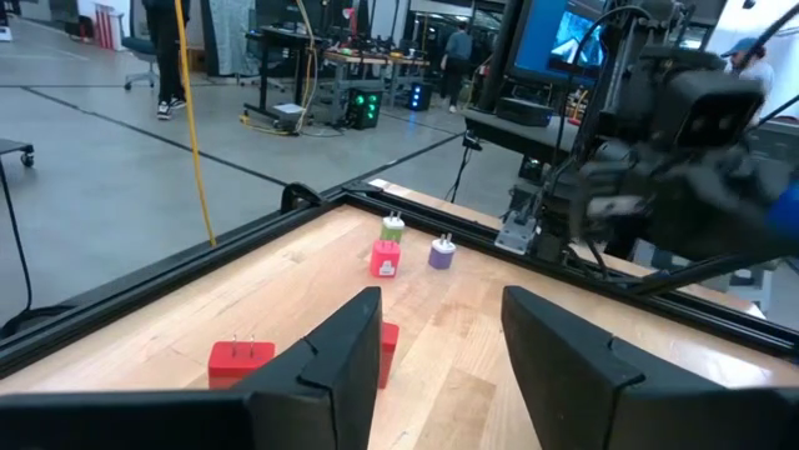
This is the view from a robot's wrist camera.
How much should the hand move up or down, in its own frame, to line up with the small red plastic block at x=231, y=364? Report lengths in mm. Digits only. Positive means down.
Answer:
138
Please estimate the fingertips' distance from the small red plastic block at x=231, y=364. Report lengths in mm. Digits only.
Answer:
243
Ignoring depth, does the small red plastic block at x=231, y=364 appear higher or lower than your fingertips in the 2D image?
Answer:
lower
